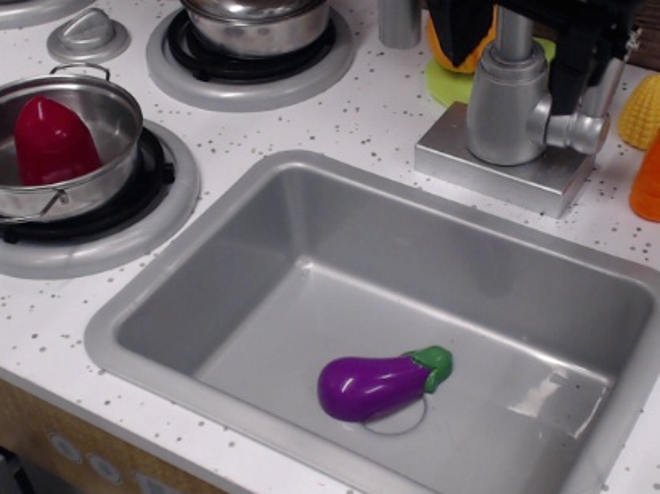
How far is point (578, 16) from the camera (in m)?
0.36
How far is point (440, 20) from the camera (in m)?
0.41
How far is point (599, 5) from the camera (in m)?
0.36
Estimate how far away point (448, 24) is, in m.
0.41
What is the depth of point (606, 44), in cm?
37.0
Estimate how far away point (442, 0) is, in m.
0.40
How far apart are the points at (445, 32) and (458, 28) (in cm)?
1.0
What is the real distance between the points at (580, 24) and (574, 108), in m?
0.04
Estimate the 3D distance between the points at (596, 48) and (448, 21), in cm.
6.9
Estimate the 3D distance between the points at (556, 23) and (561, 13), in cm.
0.6
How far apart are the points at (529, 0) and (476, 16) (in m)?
0.05
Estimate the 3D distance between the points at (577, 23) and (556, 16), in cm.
1.4
